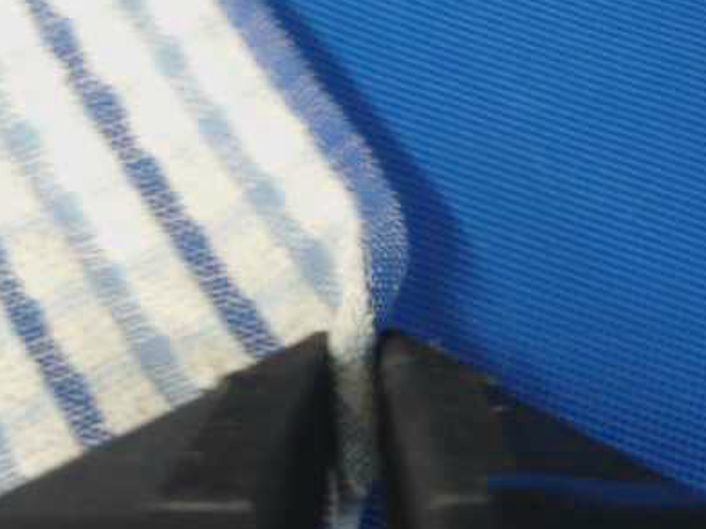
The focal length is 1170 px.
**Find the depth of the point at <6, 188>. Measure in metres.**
0.180

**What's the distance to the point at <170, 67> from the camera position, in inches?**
7.2

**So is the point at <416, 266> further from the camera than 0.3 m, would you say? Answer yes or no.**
No

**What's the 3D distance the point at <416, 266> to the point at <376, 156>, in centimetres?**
1.8

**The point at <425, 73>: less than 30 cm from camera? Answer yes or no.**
Yes

